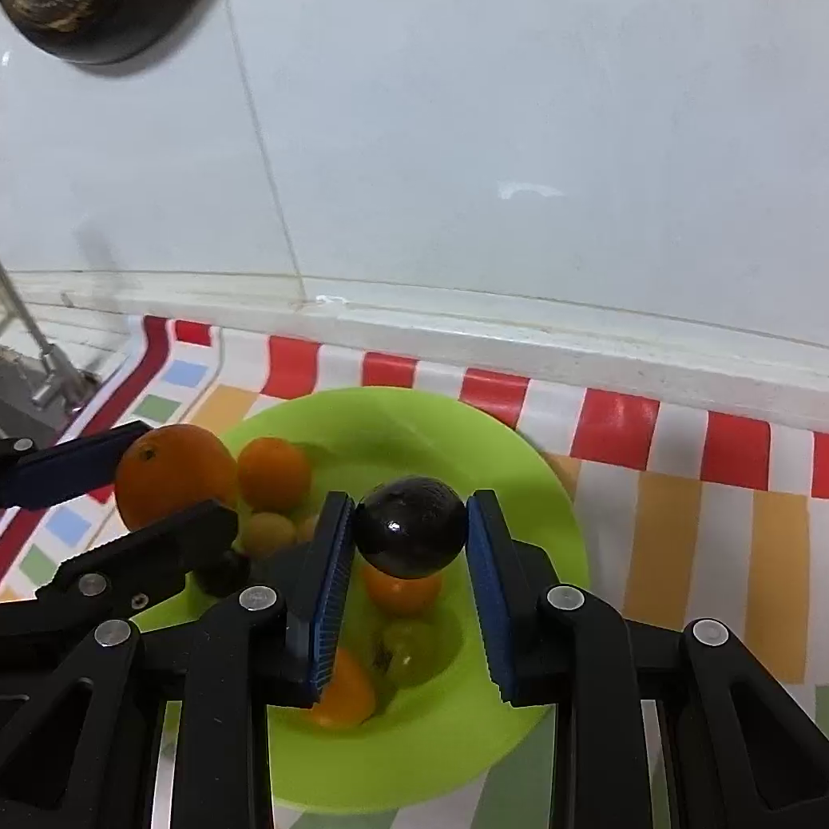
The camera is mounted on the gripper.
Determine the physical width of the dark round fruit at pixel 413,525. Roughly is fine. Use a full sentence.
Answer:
The span of the dark round fruit at pixel 413,525 from edge to edge is 0.03 m.
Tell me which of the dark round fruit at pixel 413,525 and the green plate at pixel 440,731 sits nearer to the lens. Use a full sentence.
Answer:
Looking at the dark round fruit at pixel 413,525 and the green plate at pixel 440,731, the camera sits closer to the dark round fruit.
